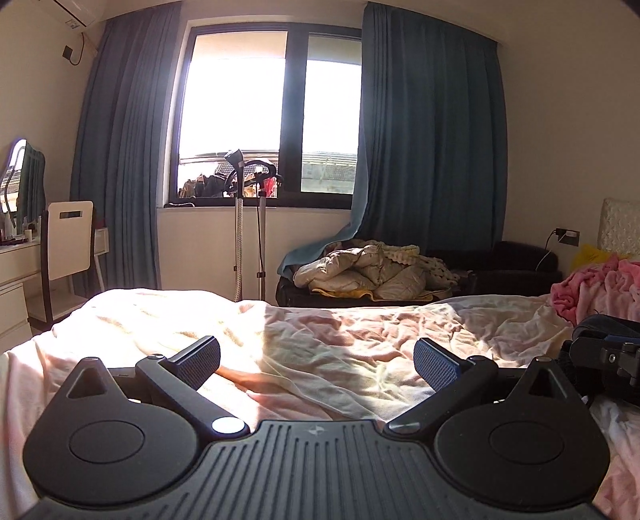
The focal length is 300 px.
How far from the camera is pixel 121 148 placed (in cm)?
148.1

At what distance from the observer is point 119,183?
1.524m

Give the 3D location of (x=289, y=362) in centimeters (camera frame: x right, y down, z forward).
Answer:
(-4.2, 15.2, 45.9)

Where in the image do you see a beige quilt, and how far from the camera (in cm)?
(368,268), 138.8 cm

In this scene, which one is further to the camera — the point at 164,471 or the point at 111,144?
the point at 111,144

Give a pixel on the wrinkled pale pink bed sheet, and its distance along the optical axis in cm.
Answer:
(360, 328), 61.1 cm

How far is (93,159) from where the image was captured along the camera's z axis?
1468 mm

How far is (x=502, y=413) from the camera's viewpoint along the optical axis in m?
0.057

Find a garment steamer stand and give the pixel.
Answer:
[262,233]

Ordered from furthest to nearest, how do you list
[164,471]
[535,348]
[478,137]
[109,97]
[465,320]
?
[478,137] → [109,97] → [465,320] → [535,348] → [164,471]

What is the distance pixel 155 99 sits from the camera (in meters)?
1.473

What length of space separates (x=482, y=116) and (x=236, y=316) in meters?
2.109

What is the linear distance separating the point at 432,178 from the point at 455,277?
63.7 cm

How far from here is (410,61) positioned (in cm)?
156.7

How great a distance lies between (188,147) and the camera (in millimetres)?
1814

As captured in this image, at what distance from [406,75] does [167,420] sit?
81.88 inches

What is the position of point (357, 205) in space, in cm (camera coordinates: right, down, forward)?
(24.1, -35.6, 172.1)

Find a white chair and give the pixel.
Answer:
[68,248]

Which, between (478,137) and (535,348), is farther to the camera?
(478,137)

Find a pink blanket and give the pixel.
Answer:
(592,288)

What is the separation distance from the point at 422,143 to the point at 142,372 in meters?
1.957

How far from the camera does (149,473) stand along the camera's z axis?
0.040 m
